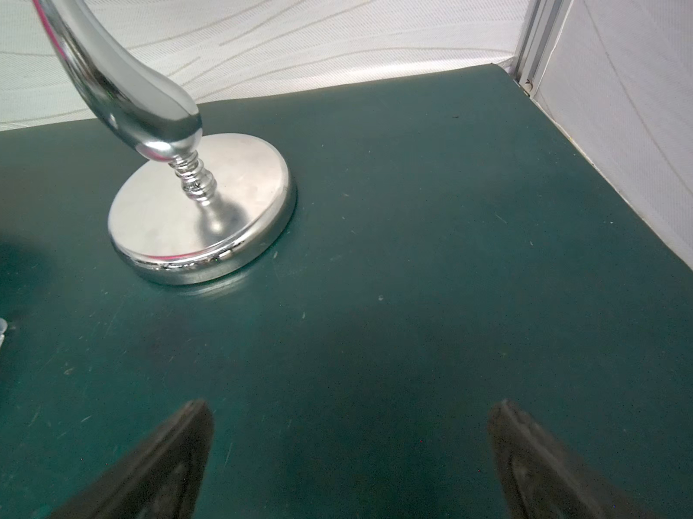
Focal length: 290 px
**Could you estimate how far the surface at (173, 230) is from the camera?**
22.4 centimeters

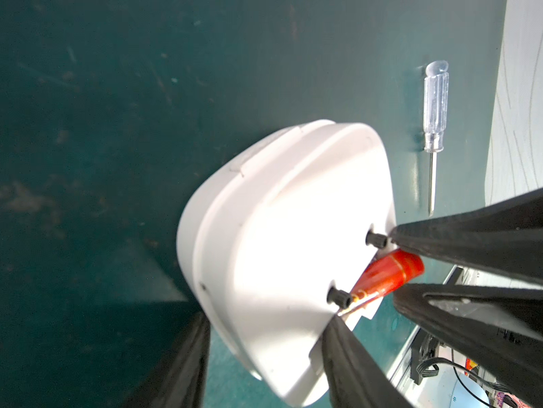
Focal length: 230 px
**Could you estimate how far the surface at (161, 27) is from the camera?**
6.7 centimeters

